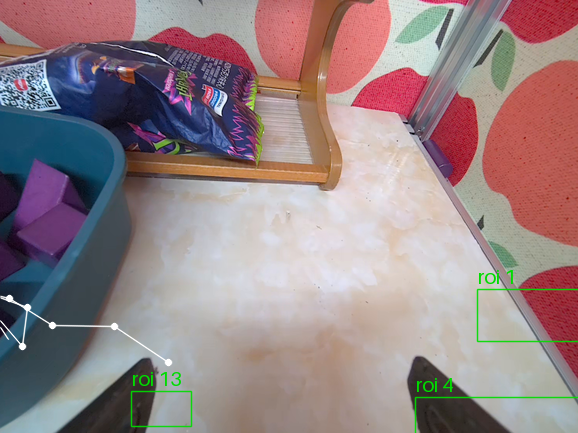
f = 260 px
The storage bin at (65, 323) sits 10 centimetres from the gripper's fingertips.
